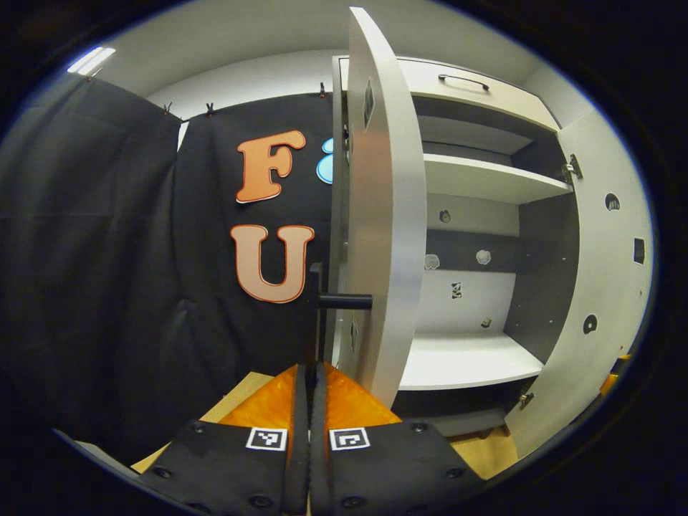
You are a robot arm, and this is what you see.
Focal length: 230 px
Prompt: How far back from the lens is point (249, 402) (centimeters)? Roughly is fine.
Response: 7

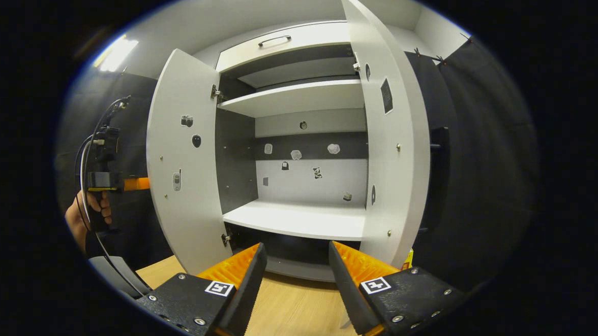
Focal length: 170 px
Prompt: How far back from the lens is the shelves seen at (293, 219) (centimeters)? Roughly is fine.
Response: 54

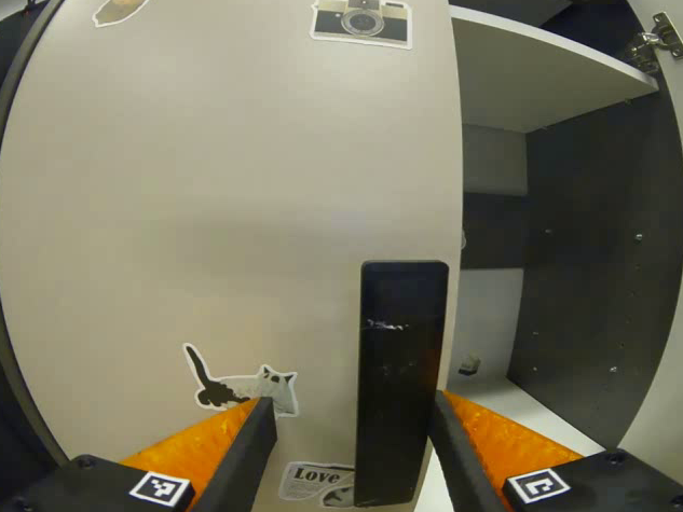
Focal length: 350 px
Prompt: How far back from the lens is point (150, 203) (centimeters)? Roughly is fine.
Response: 14

